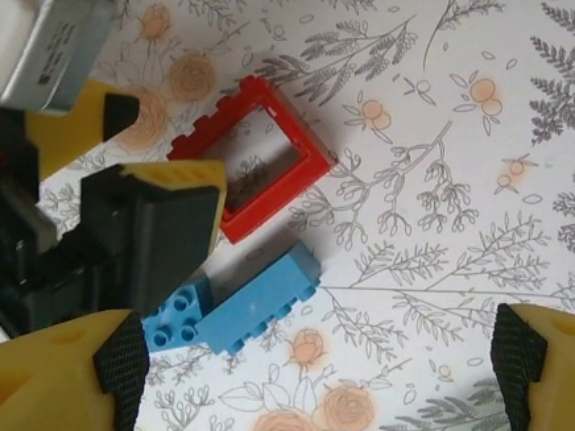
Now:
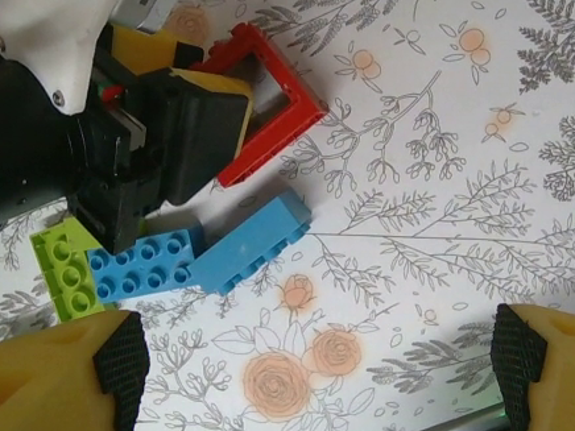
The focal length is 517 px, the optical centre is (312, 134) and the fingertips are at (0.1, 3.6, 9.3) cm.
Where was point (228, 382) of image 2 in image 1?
out of view
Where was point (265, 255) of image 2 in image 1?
[276, 313]
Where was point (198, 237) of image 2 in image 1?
[205, 292]
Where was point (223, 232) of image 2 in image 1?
[231, 287]
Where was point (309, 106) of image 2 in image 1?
[317, 158]
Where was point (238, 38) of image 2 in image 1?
[245, 91]
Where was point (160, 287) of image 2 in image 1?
[166, 345]
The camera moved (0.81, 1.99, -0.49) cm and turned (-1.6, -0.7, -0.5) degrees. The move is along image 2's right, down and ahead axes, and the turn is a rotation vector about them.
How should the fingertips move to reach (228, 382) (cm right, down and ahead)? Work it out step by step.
In image 1: out of view, so can't triangulate
Depth ≈ 29.9 cm
Right of the camera ≈ -4.9 cm
Down from the camera ≈ 14.5 cm
Offset = (right, down, depth) − fingertips = (-4.9, 14.5, 29.9) − (0.1, 3.6, 9.3) = (-5.0, 10.9, 20.6) cm
Between the fingers? no
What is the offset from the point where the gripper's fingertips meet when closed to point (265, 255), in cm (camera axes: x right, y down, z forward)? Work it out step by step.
In image 1: (276, 313)
Lens distortion: small
Without the rotation = (276, 313) rotated by (1.6, 0.7, 0.5) degrees = (281, 297)
Shift in y = 297 − 255 = 42 px
Pixels from centre = 297 − 134 = 163 px
Depth = (focal length × move down − pixels from centre × move ahead) ÷ shift = (517 × 1.99 − 163 × (-0.49)) ÷ 42 = (1028.83 − (-79.87)) ÷ 42 = 1108.7 ÷ 42 = 26.4 cm
Right of the camera = (x − centre x) × depth ÷ focal length = (265 − 312) × 26.4 ÷ 517 = -2.4 cm
Down from the camera = (y − centre y) × depth ÷ focal length = (255 − 134) × 26.4 ÷ 517 = 6.2 cm
Offset = (right, down, depth) − fingertips = (-2.4, 6.2, 26.4) − (0.1, 3.6, 9.3) = (-2.5, 2.6, 17.1) cm
Between the fingers? no
